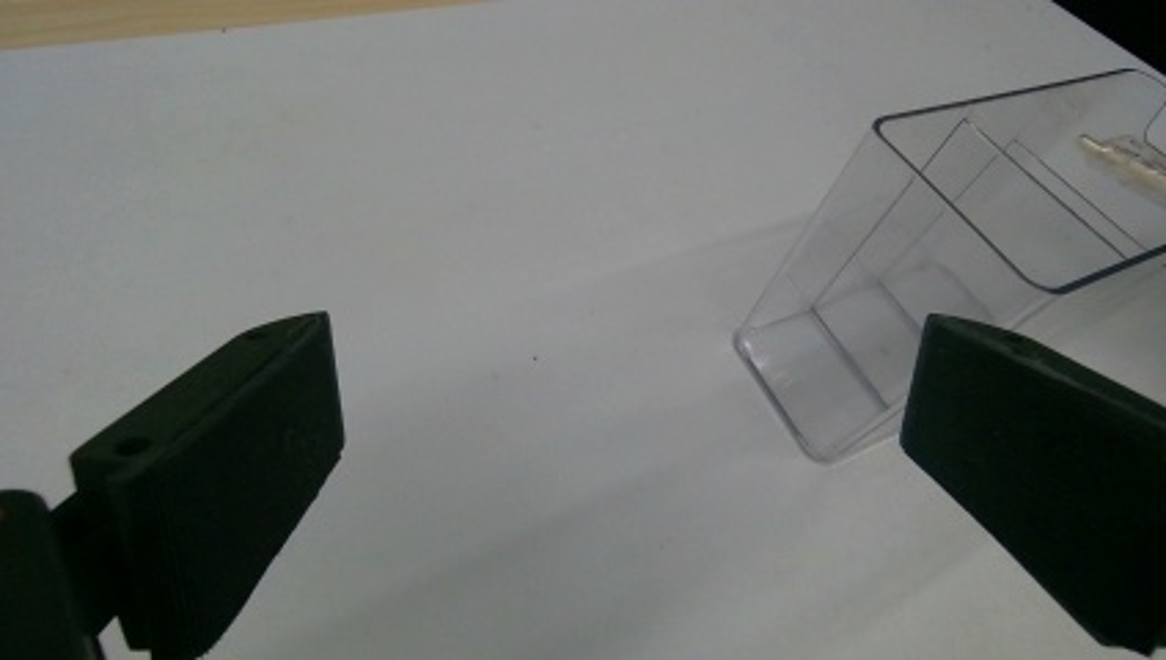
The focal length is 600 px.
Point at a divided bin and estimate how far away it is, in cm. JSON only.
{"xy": [994, 204], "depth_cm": 17.9}
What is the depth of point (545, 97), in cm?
30.3
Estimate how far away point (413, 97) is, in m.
0.29
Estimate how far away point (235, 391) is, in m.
0.07
